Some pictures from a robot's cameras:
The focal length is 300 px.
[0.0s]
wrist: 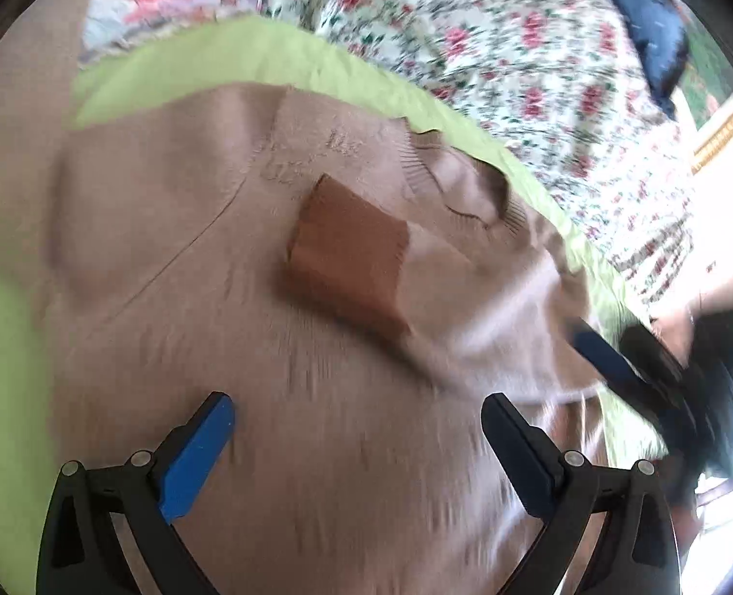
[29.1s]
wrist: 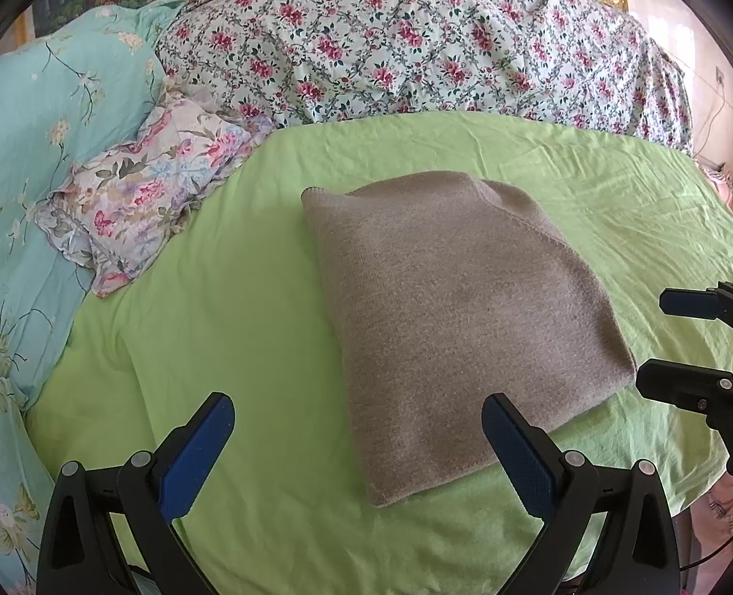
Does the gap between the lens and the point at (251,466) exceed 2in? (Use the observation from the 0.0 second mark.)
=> yep
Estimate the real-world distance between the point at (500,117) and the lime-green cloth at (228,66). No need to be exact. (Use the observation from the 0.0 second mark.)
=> 13in
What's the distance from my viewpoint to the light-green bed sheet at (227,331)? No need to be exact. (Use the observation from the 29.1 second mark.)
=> 10in
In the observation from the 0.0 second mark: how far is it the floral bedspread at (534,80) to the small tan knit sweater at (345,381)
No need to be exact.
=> 16in
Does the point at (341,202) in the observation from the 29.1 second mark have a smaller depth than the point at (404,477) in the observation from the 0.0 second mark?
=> nope
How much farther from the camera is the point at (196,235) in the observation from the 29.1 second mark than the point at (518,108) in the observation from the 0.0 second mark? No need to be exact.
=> 3in
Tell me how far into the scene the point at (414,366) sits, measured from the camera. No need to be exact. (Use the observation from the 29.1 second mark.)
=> 7in
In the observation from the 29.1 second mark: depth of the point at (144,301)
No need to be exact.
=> 12in
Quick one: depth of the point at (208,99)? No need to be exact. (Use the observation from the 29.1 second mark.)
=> 18in
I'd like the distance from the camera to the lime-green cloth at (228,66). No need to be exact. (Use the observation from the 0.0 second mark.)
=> 6in
